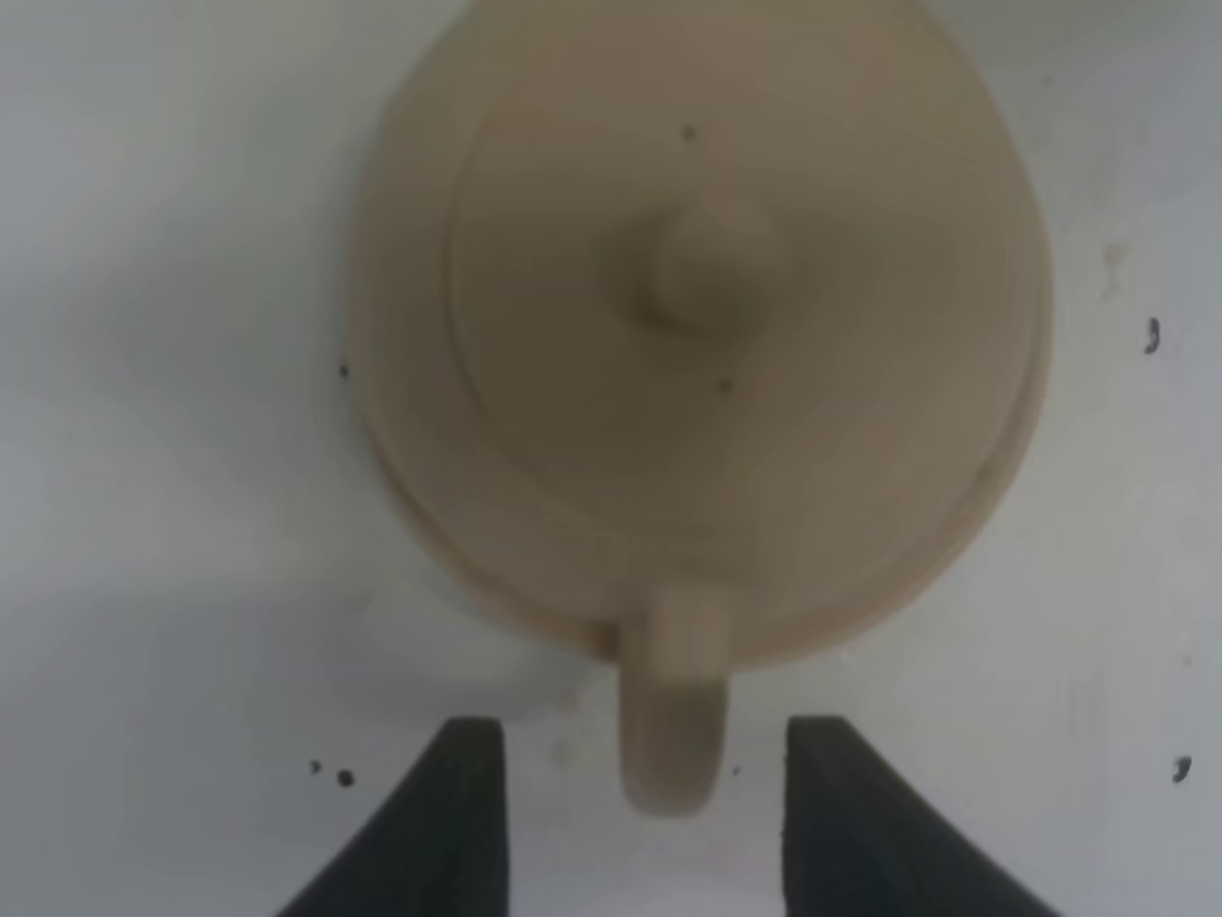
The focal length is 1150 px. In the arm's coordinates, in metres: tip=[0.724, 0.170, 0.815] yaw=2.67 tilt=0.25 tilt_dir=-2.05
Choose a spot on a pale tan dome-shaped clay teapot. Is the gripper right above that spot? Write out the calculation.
Pale tan dome-shaped clay teapot: pixel (701, 268)
Where the gripper would land: (642, 635)
Gap right in the image ≈ 0.009 m
Gap up in the image ≈ 0.051 m
Image right, in the arm's axes = (cos(yaw), sin(yaw)) = (cos(2.67), sin(2.67)) = (-0.891, 0.454)
Image up, in the arm's axes = (-sin(yaw), cos(yaw)) = (-0.454, -0.891)
Move = gap right · image right + gap up · image up = 0.009 · (-0.891, 0.454) + 0.051 · (-0.454, -0.891) = (-0.031, -0.041) m
New position = tip + move = (0.724, 0.170) + (-0.031, -0.041) = (0.693, 0.129) m
Distance to move = √((-0.031)² + (-0.041)²) = 0.051 m
Lined up (within 0.02 m)? 0.051 ≥ 0.02, so no
